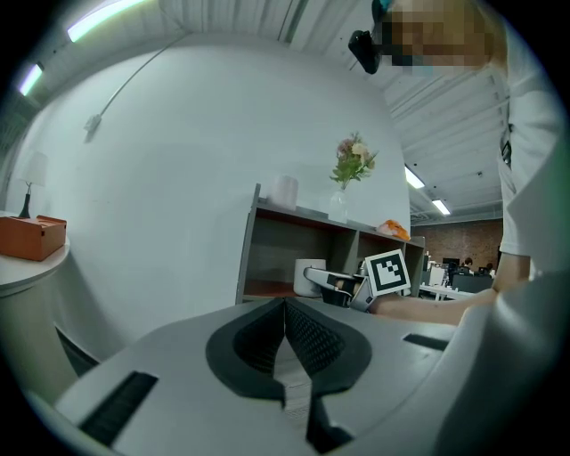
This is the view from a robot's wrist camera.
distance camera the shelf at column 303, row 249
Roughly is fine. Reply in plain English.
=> Relative to the camera, the shelf at column 303, row 249 sits at a depth of 47 cm.
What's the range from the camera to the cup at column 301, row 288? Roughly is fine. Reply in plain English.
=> The camera is separated from the cup at column 301, row 288 by 30 cm.
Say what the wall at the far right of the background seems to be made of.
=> It seems to be made of brick.
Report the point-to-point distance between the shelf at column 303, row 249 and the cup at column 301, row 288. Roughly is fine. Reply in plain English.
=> The estimated distance from the cup at column 301, row 288 to the shelf at column 303, row 249 is 18 cm.
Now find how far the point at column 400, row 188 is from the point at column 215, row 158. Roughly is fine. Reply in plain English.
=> The point at column 215, row 158 and the point at column 400, row 188 sit about 105 cm from each other.
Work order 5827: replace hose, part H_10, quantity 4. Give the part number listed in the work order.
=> The part number is H_10.
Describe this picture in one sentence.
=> A wide-angle view past a dark gripper shows a person reaching with a marker-tagged device toward a white cylindrical object in a grey shelf unit, with flowers on top and a white wall behind.
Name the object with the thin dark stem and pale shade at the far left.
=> A table lamp.
